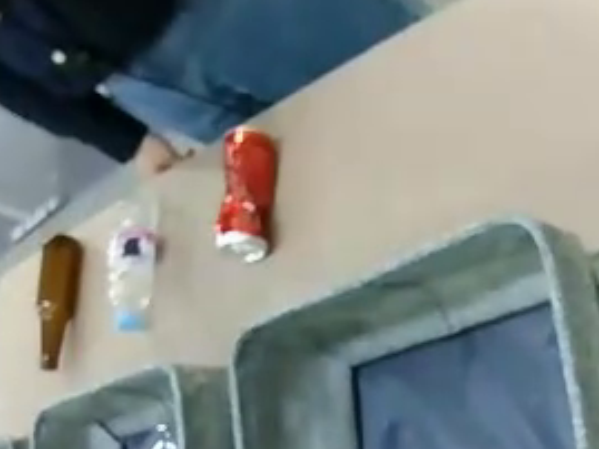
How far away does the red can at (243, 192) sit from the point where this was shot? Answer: 79.9cm
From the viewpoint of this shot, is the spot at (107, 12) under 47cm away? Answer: nope
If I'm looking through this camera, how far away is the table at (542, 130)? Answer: 59.8cm
